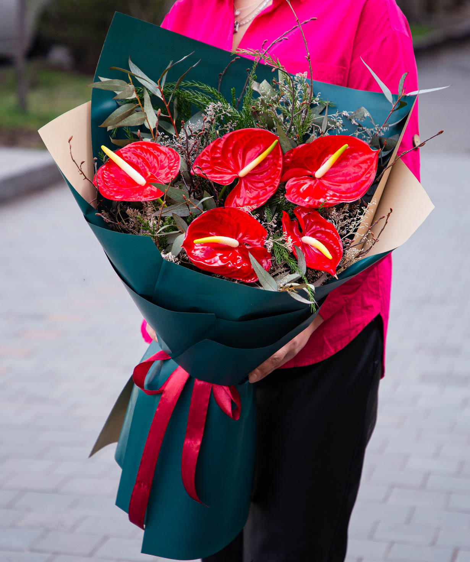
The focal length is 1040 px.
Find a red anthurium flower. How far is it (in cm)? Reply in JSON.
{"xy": [328, 173], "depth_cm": 134.7}
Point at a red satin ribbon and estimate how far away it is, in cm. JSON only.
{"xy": [162, 424], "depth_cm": 150.0}
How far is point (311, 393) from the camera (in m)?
1.562
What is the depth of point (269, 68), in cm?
145.6
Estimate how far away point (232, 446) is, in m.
1.513
